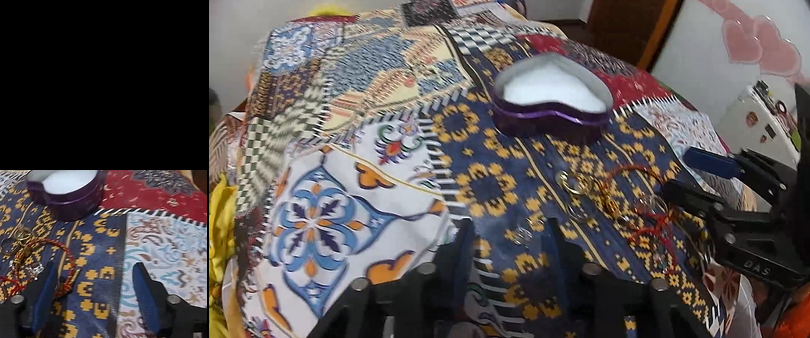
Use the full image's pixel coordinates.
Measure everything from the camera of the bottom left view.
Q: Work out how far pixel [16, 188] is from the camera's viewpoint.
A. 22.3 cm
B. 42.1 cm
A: A. 22.3 cm
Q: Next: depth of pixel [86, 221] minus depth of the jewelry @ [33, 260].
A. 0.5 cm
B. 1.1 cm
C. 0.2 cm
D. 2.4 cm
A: D. 2.4 cm
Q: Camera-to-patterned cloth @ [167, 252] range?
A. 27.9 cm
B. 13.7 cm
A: B. 13.7 cm
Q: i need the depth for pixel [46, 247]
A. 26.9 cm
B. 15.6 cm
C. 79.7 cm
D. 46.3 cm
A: B. 15.6 cm
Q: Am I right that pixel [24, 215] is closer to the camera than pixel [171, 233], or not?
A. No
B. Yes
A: A. No
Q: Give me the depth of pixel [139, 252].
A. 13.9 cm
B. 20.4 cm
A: A. 13.9 cm
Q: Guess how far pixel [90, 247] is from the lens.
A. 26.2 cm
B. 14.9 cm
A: B. 14.9 cm
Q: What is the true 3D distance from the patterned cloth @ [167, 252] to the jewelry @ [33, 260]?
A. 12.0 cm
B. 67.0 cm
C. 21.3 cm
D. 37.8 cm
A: A. 12.0 cm
